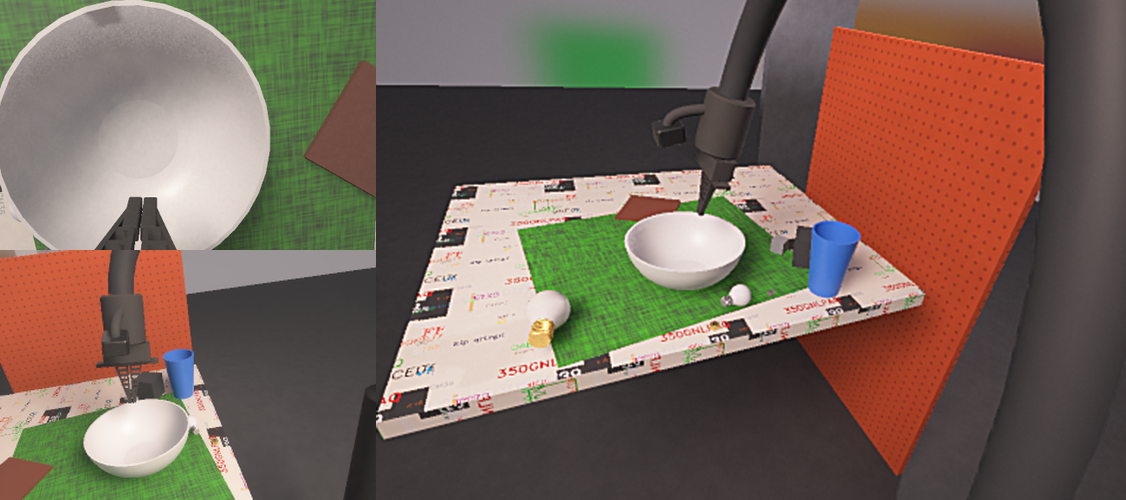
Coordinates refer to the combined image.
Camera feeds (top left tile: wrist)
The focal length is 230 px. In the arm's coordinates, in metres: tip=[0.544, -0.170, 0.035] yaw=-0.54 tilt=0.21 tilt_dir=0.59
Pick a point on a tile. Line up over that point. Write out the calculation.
Tile: at (371, 131)
Spot straight below the gripper: (141, 162)
Gap right in the image: about 0.238 m
Gap up in the image: about 0.032 m
Image right, in the arm's axes = (cos(yaw), sin(yaw)) = (cos(-0.54), sin(-0.54)) = (0.858, -0.514)
Image up, in the arm's axes = (-sin(yaw), cos(yaw)) = (0.514, 0.858)
Move = gap right * image right + gap up * image up = 0.238 * (0.858, -0.514) + 0.032 * (0.514, 0.858) = (0.221, -0.095) m
New position = tip + move = (0.544, -0.170) + (0.221, -0.095) = (0.765, -0.265) m
Distance to move = sqrt(0.221^2 + (-0.095)^2) = 0.241 m
Lined up to begin with (within 0.02 m)? 0.241 >= 0.02, so no
